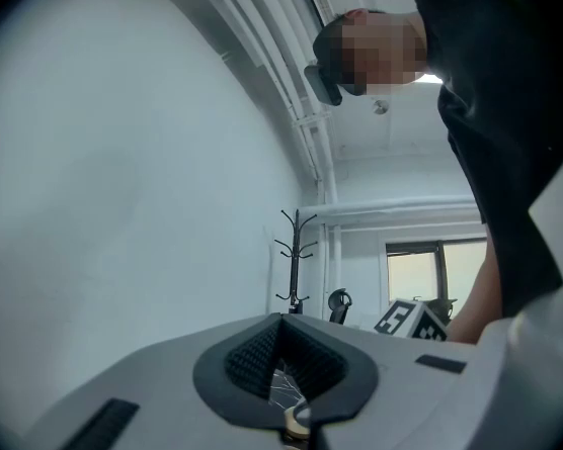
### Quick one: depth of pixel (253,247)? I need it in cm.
109.6cm

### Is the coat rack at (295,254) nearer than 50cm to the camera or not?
no

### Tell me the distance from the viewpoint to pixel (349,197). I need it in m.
2.085m

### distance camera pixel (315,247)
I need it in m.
2.093m

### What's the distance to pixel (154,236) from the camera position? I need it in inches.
19.3in

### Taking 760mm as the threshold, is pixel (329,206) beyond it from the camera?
yes

